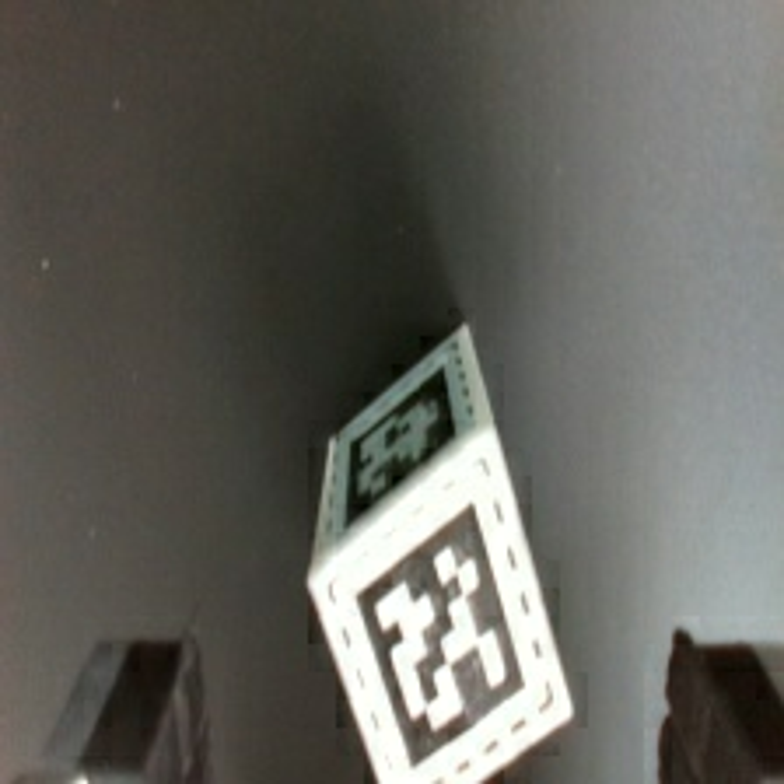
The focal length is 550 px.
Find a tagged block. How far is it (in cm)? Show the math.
Location: (421, 582)
Edges: (312, 597), (522, 540)
Span in pixels = sqrt((522 - 312)^2 + (597 - 540)^2) = 218 px
Real span: about 3.1 cm
Depth = focal length * real span / span in pixels = 550 * 3.1 / 218 = 7.8 cm
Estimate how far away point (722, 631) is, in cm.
11.8
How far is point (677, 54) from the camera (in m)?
0.098
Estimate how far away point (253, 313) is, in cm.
10.5
